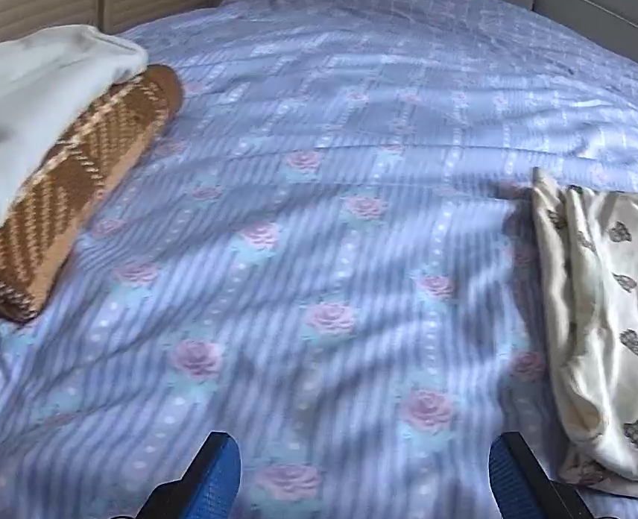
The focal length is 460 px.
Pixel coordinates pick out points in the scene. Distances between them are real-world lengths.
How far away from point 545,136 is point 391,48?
290 mm

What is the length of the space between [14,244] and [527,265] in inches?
11.45

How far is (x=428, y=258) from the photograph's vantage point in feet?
0.85

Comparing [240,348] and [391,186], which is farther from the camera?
[391,186]

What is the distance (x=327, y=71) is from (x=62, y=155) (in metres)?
0.34

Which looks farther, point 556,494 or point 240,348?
point 240,348

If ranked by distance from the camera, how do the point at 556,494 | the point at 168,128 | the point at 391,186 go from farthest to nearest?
the point at 168,128 > the point at 391,186 > the point at 556,494

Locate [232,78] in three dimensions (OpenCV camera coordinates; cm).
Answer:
(-9.0, -18.6, 44.0)

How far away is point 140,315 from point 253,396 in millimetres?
69

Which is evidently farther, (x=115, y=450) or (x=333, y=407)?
(x=333, y=407)

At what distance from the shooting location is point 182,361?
188mm

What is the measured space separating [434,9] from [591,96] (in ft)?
2.04

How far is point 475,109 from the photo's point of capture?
470mm

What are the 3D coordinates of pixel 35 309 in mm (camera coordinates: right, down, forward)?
(-140, 20, 193)

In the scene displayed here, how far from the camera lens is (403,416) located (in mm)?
179

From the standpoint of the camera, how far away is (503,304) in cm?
24.1

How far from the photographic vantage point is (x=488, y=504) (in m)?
0.15

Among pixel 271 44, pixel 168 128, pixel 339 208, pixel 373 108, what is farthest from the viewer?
pixel 271 44

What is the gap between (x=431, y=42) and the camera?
786 millimetres

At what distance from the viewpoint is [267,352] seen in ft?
0.65

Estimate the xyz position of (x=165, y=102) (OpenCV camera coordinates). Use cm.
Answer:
(-11.8, -12.1, 32.2)

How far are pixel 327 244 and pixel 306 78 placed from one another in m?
0.27

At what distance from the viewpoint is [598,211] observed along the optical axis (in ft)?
0.99
